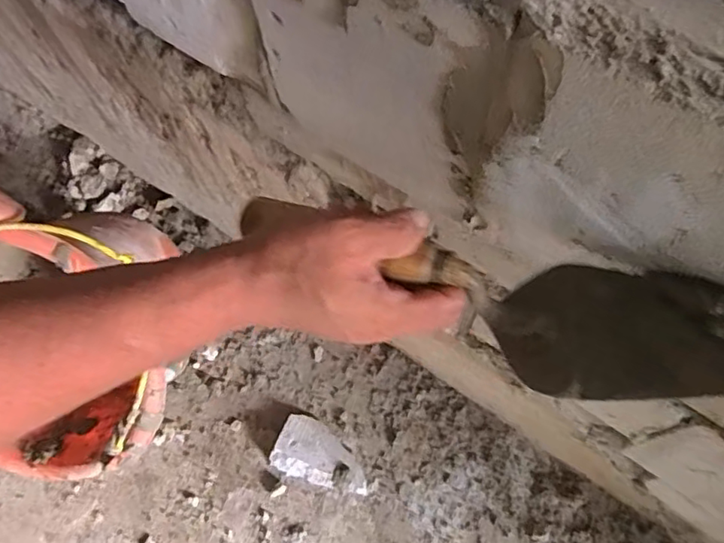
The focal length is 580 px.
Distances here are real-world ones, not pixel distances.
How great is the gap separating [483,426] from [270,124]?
54.7 centimetres

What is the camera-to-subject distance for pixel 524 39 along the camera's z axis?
260 millimetres

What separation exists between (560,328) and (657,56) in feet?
0.493

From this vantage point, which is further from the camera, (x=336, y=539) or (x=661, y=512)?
(x=336, y=539)

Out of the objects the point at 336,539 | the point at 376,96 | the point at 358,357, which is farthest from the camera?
the point at 358,357

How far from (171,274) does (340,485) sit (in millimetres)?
595

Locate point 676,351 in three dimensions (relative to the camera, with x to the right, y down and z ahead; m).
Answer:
(0.165, 0.042, 0.299)

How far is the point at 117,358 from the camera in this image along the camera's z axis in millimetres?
292

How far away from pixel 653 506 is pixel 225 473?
1.921ft

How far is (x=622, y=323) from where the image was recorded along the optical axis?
318mm

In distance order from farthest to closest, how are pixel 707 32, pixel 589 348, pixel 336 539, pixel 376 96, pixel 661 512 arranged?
pixel 336 539, pixel 661 512, pixel 376 96, pixel 589 348, pixel 707 32

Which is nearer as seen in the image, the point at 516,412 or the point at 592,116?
the point at 592,116

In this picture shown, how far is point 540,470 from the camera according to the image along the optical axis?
82.7 centimetres

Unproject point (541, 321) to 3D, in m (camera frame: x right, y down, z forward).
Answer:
(0.104, 0.029, 0.332)

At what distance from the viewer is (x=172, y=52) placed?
0.563 metres

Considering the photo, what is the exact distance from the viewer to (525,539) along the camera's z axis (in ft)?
2.603

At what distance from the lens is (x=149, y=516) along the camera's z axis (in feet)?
2.739

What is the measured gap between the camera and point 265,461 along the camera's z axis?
86.0 cm

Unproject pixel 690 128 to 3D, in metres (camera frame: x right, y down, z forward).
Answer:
(0.139, -0.060, 0.241)

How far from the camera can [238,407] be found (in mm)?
894

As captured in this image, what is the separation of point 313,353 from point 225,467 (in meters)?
0.208

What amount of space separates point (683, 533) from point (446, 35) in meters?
0.734
